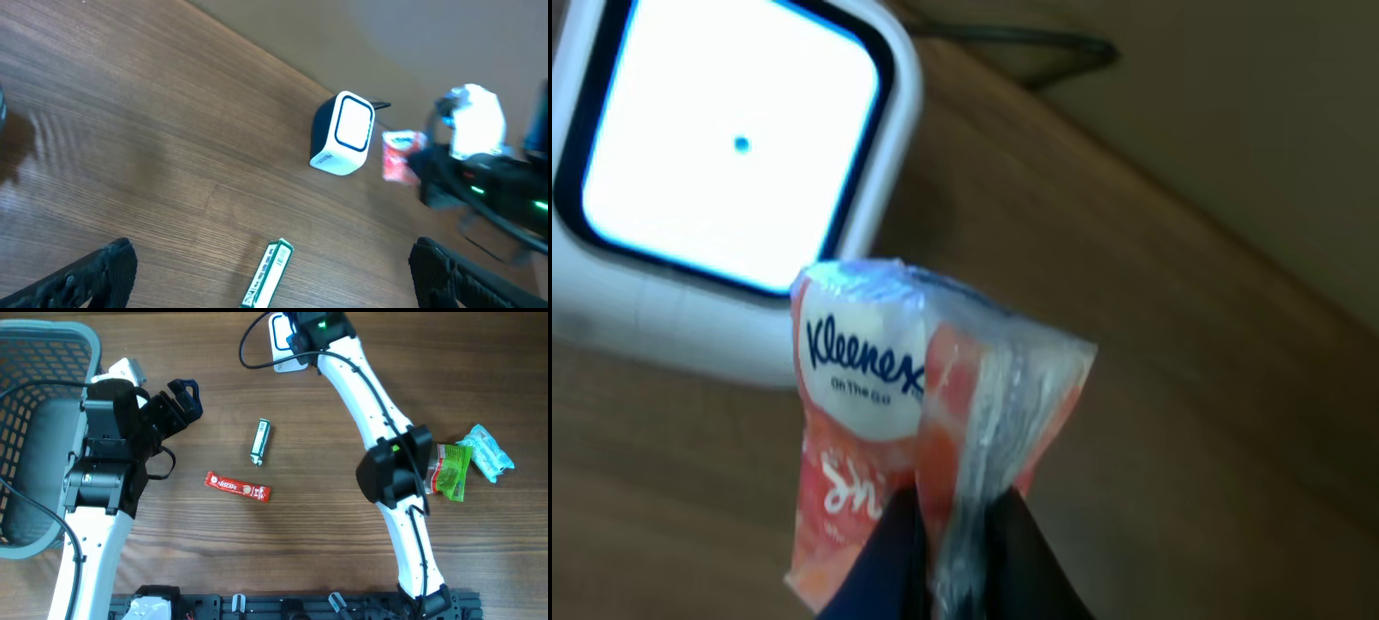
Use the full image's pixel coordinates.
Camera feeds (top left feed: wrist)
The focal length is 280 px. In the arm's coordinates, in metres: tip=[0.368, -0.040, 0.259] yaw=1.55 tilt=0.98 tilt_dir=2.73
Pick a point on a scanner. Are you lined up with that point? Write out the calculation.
Scanner: at (344, 133)
Where the gripper would land, going straight down: (152, 269)
Gap right in the picture: about 0.245 m
Gap up in the picture: about 0.211 m
Picture right, in the arm's axes = (cos(yaw), sin(yaw)) = (cos(1.55), sin(1.55)) = (0.021, 1.000)
Picture up, in the arm's axes = (-sin(yaw), cos(yaw)) = (-1.000, 0.021)
Move = gap right * picture right + gap up * picture up = 0.245 * (0.021, 1.000) + 0.211 * (-1.000, 0.021) = (-0.206, 0.249) m
Target = tip + move = (0.368, -0.040) + (-0.206, 0.249) = (0.162, 0.209) m
Length of the move = sqrt((-0.206)^2 + 0.249^2) = 0.323 m
Lined up (within 0.02 m)? 0.323 >= 0.02, so no
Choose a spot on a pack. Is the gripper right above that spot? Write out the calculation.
Pack: at (397, 156)
Where the gripper would land, going straight down: (152, 269)
Gap right in the picture: about 0.285 m
Gap up in the picture: about 0.156 m
Picture right, in the arm's axes = (cos(yaw), sin(yaw)) = (cos(1.55), sin(1.55)) = (0.021, 1.000)
Picture up, in the arm's axes = (-sin(yaw), cos(yaw)) = (-1.000, 0.021)
Move = gap right * picture right + gap up * picture up = 0.285 * (0.021, 1.000) + 0.156 * (-1.000, 0.021) = (-0.150, 0.288) m
Target = tip + move = (0.368, -0.040) + (-0.150, 0.288) = (0.218, 0.248) m
Length of the move = sqrt((-0.150)^2 + 0.288^2) = 0.325 m
Lined up (within 0.02 m)? 0.325 >= 0.02, so no
